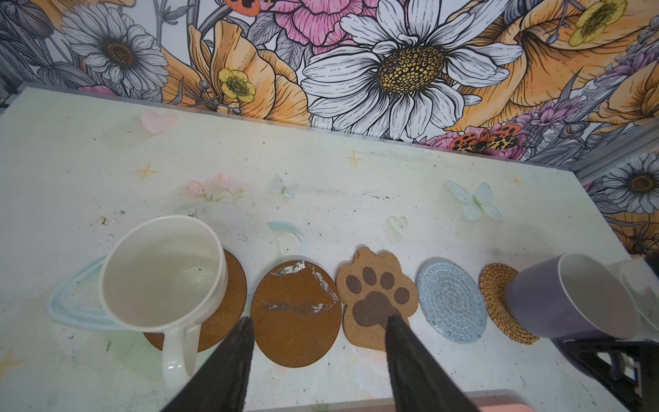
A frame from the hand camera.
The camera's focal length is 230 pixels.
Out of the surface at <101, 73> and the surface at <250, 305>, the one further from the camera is the surface at <101, 73>.
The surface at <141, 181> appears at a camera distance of 13 in.
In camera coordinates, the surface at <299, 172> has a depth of 15 in.
